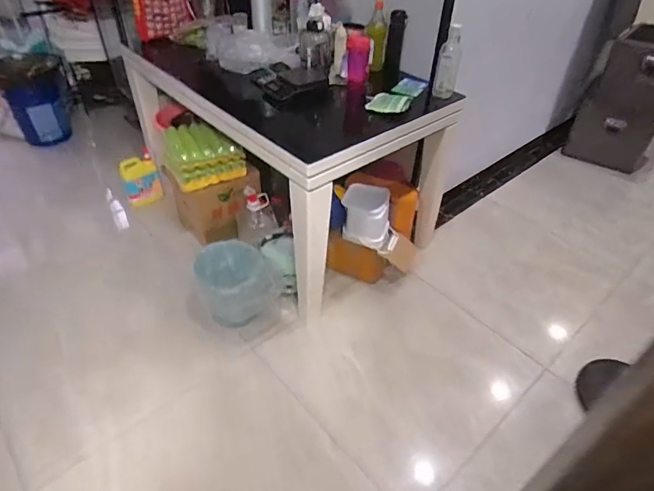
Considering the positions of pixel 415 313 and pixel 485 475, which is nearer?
pixel 485 475

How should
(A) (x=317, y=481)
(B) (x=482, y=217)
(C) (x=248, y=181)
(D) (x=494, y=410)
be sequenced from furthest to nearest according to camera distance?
1. (B) (x=482, y=217)
2. (C) (x=248, y=181)
3. (D) (x=494, y=410)
4. (A) (x=317, y=481)

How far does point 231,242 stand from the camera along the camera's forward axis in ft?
5.36

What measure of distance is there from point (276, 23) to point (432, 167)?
99.1 cm

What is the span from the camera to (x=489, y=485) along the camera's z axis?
131.2 cm

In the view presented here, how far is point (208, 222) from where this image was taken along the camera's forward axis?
80.15 inches

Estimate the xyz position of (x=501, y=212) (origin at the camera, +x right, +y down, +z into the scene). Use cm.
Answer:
(92.4, -17.6, 231.5)

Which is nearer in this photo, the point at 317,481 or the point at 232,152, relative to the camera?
the point at 317,481

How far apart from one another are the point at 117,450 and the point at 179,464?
0.19 meters

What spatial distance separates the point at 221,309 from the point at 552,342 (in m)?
1.34

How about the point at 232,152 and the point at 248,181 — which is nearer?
the point at 232,152

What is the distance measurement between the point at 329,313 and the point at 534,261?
3.685ft

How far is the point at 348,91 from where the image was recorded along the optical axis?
1.67 metres

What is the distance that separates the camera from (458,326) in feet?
5.75

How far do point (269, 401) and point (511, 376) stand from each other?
889 millimetres

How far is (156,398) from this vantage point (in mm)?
1408

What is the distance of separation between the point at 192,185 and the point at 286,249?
496 mm

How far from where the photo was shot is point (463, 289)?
6.390 ft

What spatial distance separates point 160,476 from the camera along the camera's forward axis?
127.8 centimetres

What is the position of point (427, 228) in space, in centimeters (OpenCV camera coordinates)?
(45.3, -7.5, 195.9)

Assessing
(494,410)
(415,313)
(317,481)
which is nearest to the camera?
(317,481)

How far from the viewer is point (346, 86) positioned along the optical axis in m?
1.67

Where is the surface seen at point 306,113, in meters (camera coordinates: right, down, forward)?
(-0.082, -0.522, 1.724)
